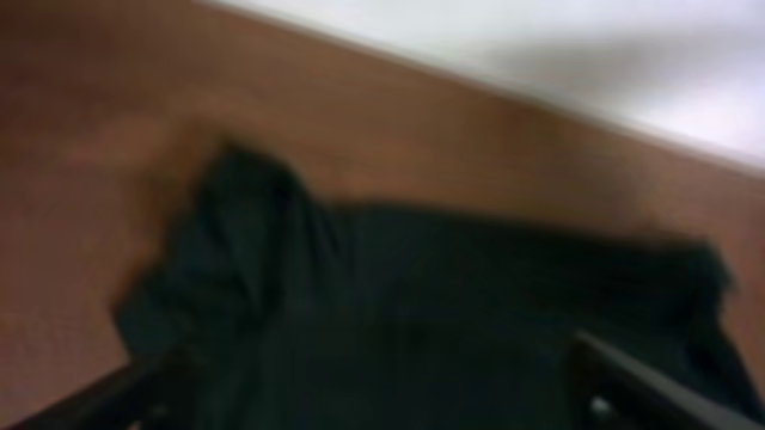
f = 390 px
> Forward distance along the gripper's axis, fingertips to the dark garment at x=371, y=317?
Roughly 14.2 centimetres ahead of the tips.
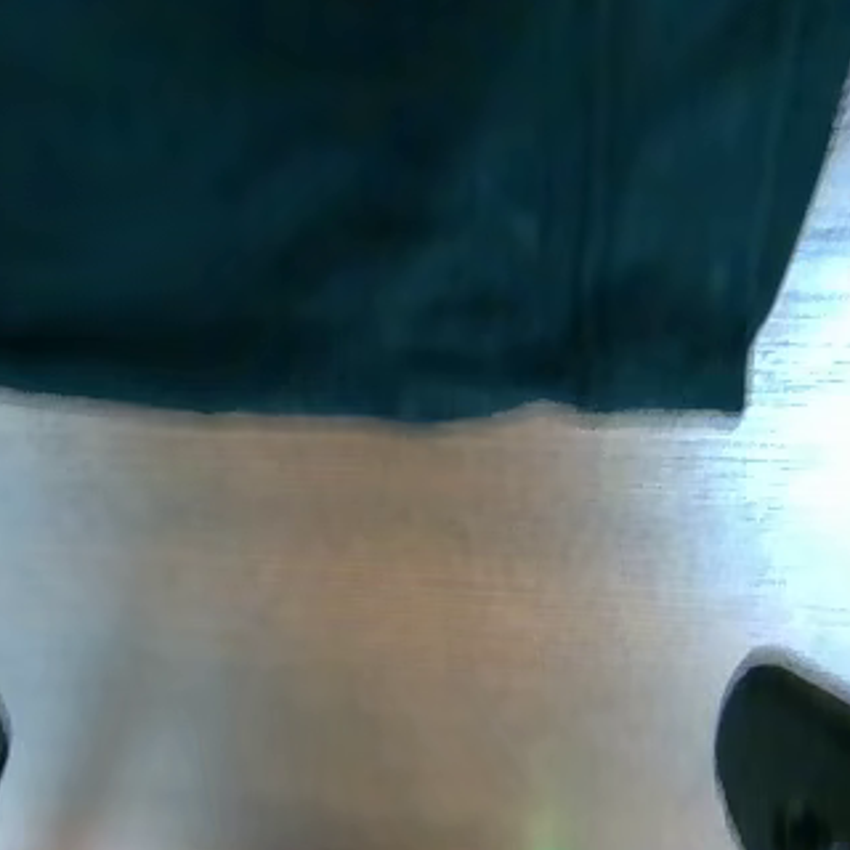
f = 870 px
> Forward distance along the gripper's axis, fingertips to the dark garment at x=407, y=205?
Roughly 6.6 centimetres ahead of the tips.
